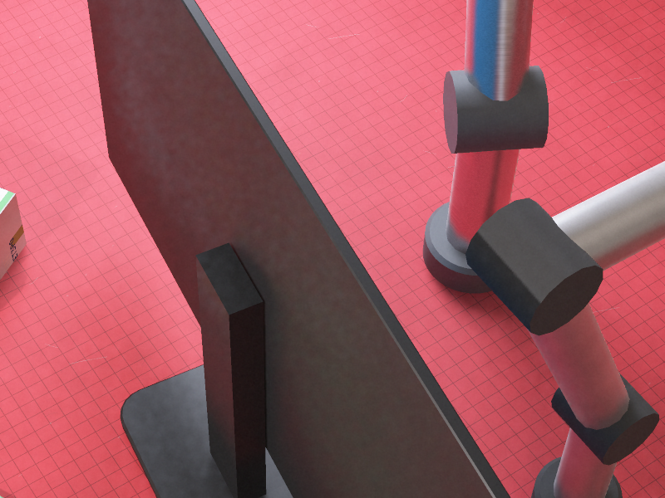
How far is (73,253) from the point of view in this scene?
1.400 m

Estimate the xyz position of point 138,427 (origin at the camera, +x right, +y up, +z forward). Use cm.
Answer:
(-16.1, -14.8, 128.0)

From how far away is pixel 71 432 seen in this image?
128.8 centimetres

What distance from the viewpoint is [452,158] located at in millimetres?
1480

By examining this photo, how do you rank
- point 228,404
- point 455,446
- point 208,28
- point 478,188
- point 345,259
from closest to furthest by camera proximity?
point 455,446
point 345,259
point 208,28
point 228,404
point 478,188

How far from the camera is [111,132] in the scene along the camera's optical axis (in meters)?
1.311

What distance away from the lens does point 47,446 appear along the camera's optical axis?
127.9cm

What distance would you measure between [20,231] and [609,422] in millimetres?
574

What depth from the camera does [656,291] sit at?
1391 mm

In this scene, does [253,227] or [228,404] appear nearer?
[253,227]

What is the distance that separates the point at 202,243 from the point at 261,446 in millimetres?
166

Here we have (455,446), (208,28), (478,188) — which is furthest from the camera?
(478,188)

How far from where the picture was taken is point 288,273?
37.57 inches

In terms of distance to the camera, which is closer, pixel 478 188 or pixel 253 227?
pixel 253 227

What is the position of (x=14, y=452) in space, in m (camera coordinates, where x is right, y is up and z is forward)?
(-0.262, -0.168, 1.274)

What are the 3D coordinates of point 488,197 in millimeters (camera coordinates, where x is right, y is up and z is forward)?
(131, 44, 1300)

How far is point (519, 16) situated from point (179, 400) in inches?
16.72

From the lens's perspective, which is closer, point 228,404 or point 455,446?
point 455,446

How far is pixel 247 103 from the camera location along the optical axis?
0.907 m

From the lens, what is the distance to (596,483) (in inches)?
46.29

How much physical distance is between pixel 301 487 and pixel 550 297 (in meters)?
0.347

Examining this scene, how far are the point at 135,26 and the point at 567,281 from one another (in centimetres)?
40.4

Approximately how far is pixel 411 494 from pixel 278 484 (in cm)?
38.6
